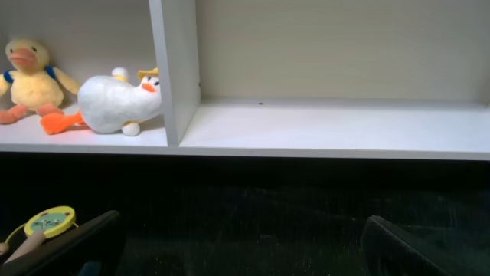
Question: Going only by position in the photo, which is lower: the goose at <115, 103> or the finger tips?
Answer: The finger tips are lower in the photo.

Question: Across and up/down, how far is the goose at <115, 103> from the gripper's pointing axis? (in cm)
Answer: Go 16.8cm to the left and 3.6cm down.

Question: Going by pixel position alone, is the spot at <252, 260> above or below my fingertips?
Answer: The spot at <252, 260> appears below the fingertips in the frame.

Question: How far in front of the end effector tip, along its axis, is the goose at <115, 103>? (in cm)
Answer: 22.5cm from the fingertips.

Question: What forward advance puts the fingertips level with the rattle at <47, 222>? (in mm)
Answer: It's 137mm.

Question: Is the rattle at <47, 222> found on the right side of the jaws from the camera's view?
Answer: no

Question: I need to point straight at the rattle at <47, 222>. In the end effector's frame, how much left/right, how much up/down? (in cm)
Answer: It's 23.7cm to the left and 15.3cm down.

